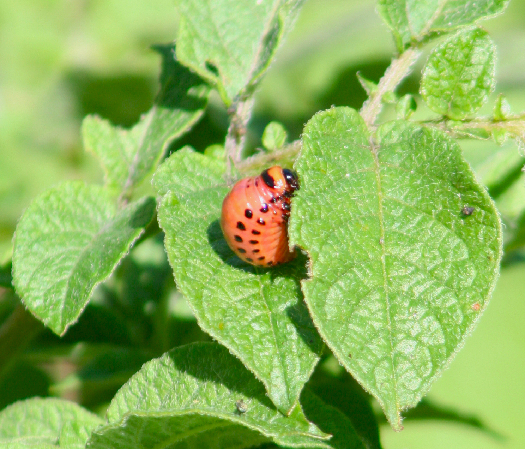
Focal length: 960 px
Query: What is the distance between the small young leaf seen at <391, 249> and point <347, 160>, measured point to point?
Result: 11 mm
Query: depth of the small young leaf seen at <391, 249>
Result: 94 mm
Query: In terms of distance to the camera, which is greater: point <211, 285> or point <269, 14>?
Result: Point <269, 14>
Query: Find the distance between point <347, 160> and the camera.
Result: 98 mm
